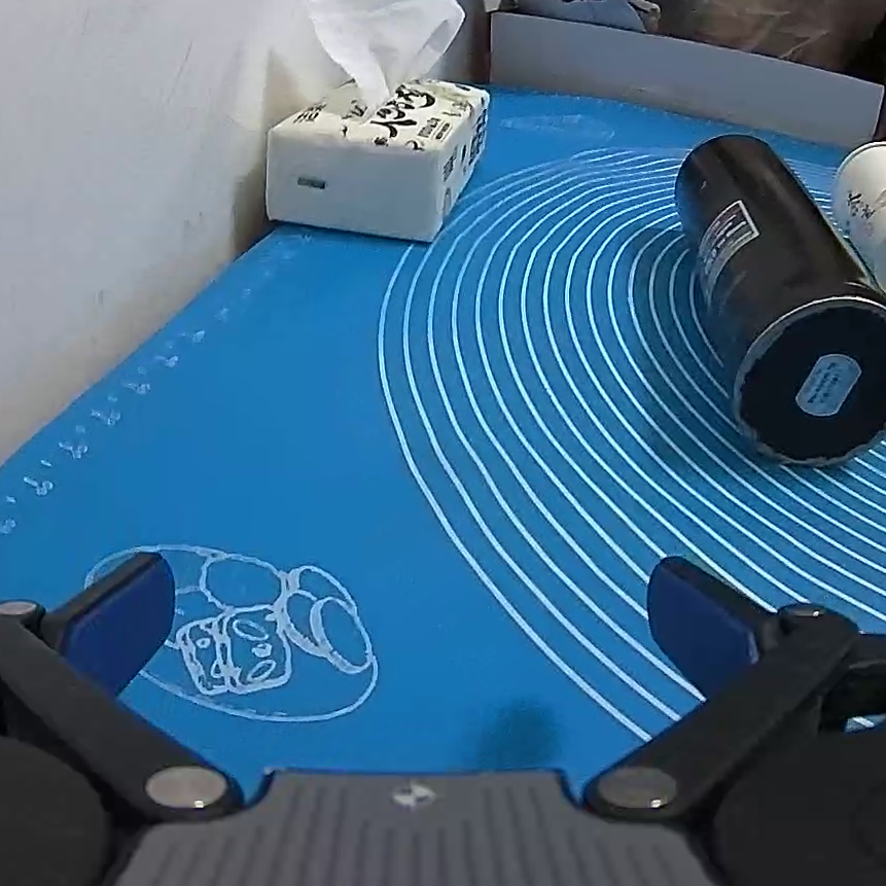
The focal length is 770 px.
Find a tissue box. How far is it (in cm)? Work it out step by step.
Position in the image: (387, 171)
Edge pixels: (365, 233), (380, 105)
Size in the image = √((380 − 365)² + (233 − 105)²) = 129 px
True size ≈ 6.6 cm
Depth = focal length × true size ÷ size in the image = 770 × 6.6 ÷ 129 = 39.4 cm
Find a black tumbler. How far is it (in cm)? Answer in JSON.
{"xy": [821, 361], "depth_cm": 22.8}
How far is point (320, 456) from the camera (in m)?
0.250
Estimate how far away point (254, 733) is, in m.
0.165
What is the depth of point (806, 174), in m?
0.521
